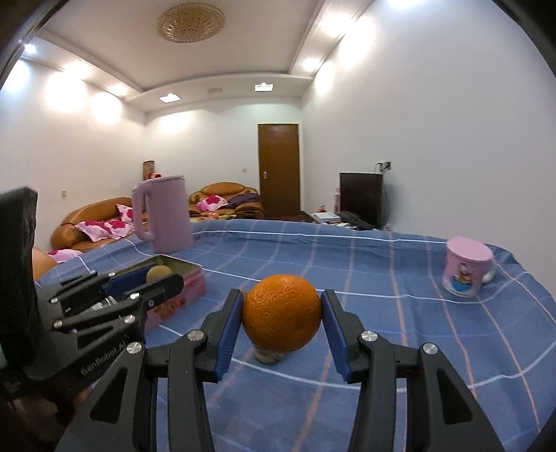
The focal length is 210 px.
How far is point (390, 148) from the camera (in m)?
1.462
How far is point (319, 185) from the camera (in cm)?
347.9
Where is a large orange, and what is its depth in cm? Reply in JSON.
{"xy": [281, 312], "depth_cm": 10.2}
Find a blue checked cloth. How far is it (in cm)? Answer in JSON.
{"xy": [382, 264], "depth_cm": 41.6}
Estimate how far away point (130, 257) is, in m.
0.501
